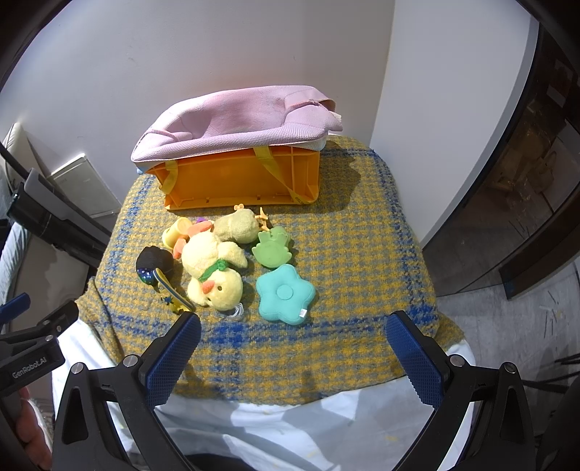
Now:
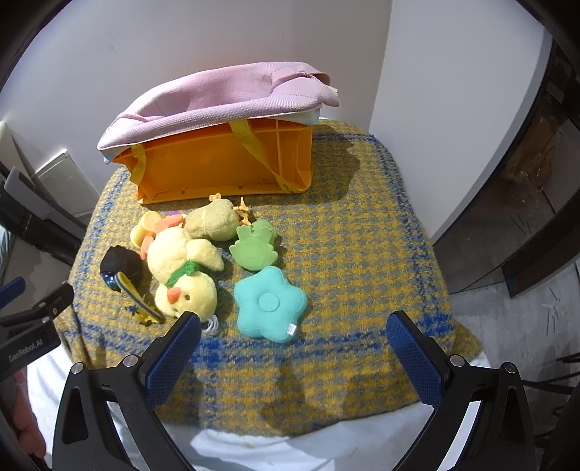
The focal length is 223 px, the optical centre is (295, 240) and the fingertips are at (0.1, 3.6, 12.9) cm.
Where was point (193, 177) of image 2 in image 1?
[215, 188]
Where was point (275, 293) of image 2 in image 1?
[290, 285]
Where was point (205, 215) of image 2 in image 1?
[231, 222]
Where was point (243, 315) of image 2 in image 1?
[263, 303]
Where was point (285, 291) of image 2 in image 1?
[297, 284]
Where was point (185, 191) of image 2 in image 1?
[210, 200]
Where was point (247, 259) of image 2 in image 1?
[267, 258]
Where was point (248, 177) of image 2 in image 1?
[265, 190]
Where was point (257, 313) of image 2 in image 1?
[276, 301]
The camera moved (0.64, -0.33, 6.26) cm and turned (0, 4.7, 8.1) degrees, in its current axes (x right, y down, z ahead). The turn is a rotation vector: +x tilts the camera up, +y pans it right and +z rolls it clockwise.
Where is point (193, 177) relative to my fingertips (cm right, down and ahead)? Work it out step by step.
Match in image 1: (215, 188)
Lens distortion: too large to triangulate
Depth: about 28.6 cm
Right of the camera: about -14.6 cm
Down from the camera: about -9.1 cm
From the fingertips = (right, down, depth) - fingertips = (-14.6, -9.1, 28.6) - (0.1, 3.6, 12.9) = (-14.7, -12.7, 15.7) cm
Is that point where the fingertips would close? no
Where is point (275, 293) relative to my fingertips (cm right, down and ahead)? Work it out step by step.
Match in image 1: (290, 285)
Lens distortion: too large to triangulate
Depth: about 21.7 cm
Right of the camera = (x - centre x) * depth / focal length = (275 - 295) * 21.7 / 223 = -1.9 cm
Down from the camera = (y - centre y) * depth / focal length = (293 - 240) * 21.7 / 223 = 5.2 cm
From the fingertips = (right, down, depth) - fingertips = (-1.9, 5.2, 21.7) - (0.1, 3.6, 12.9) = (-2.0, 1.6, 8.8) cm
Is that point where the fingertips would close? no
